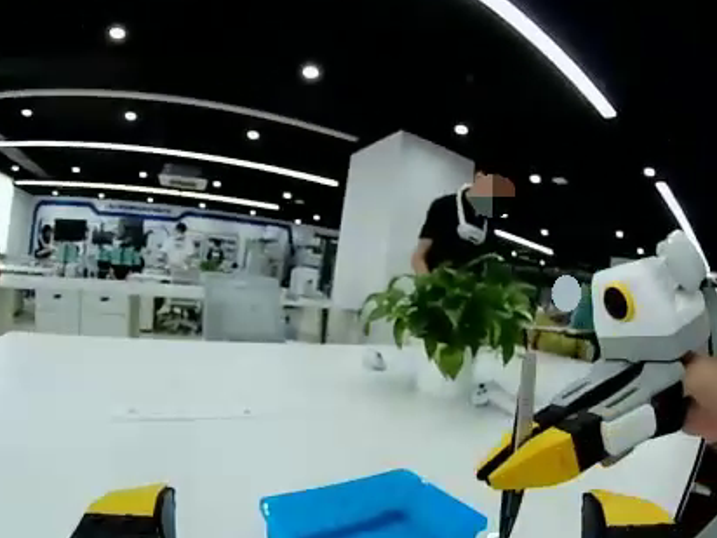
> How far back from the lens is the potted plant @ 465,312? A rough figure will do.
roughly 72 cm
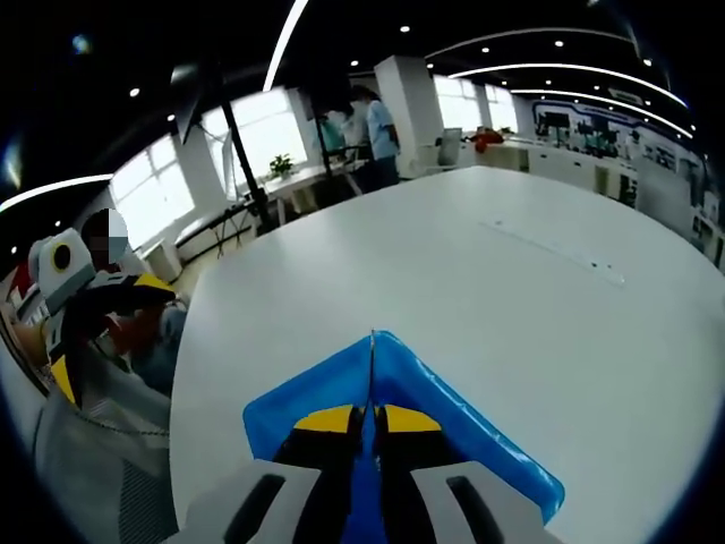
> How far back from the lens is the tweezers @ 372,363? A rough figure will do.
roughly 17 cm
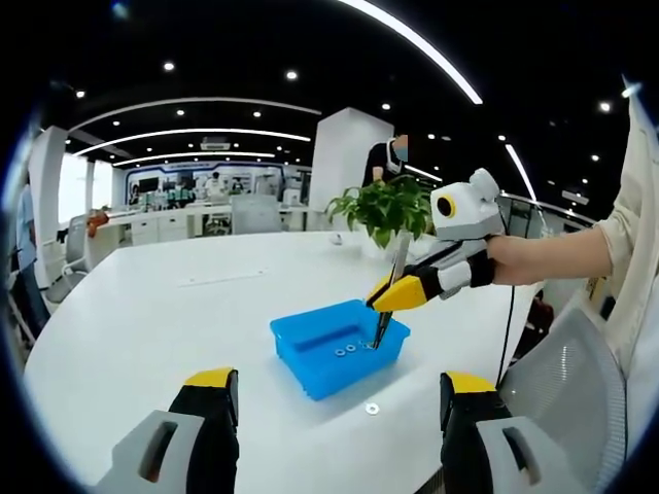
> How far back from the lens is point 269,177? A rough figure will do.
roughly 467 cm
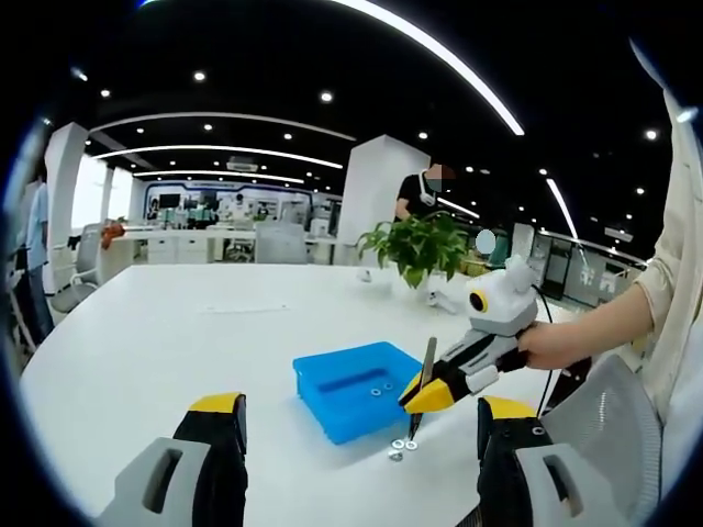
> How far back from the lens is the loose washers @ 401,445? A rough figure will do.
roughly 22 cm
